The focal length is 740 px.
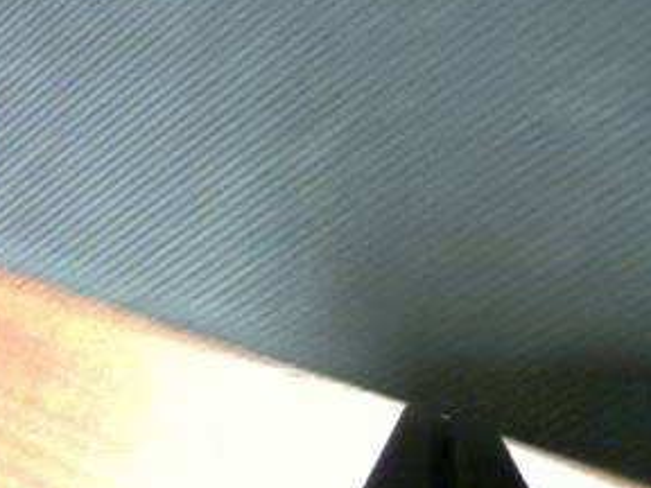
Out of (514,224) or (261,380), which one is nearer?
(514,224)

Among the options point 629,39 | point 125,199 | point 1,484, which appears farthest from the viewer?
point 1,484

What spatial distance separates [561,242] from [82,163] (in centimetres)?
6.9

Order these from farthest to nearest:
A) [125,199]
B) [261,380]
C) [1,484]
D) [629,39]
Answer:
[1,484] → [261,380] → [125,199] → [629,39]

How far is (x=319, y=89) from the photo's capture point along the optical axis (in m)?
0.10

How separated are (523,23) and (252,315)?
5.4 centimetres

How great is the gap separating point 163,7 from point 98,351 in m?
0.10

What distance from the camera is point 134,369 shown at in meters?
0.18

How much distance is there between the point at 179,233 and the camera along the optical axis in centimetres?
10.7

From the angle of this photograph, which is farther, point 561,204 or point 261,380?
point 261,380

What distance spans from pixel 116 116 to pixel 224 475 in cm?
9.4

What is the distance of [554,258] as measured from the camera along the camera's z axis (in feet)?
0.30

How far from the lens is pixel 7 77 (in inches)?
4.54

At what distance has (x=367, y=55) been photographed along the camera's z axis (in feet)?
0.33

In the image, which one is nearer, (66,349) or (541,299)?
(541,299)

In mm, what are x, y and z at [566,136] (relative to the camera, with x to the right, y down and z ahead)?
(31, -14, 92)

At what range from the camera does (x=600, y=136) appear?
9.1 cm

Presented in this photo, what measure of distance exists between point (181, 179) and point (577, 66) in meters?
0.06

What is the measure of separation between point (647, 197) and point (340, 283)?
0.04 meters

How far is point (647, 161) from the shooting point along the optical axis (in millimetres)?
89

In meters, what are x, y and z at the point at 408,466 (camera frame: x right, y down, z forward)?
(0.009, 0.022, 0.075)

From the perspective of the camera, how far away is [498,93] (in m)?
0.09

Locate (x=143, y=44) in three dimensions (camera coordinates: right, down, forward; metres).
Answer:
(-0.026, -0.029, 0.109)
